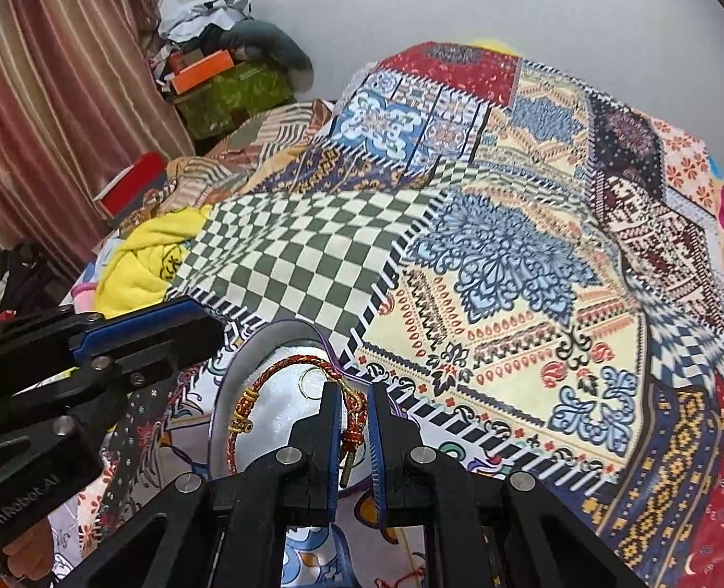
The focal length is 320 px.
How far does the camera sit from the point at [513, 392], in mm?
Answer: 140 mm
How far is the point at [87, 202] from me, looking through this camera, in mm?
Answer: 1108 mm
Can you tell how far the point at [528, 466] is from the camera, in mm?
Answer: 123 mm
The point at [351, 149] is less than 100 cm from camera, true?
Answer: yes
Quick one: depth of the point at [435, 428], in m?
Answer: 0.153 m
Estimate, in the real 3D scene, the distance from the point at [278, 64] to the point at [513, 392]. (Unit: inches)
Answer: 65.6 in
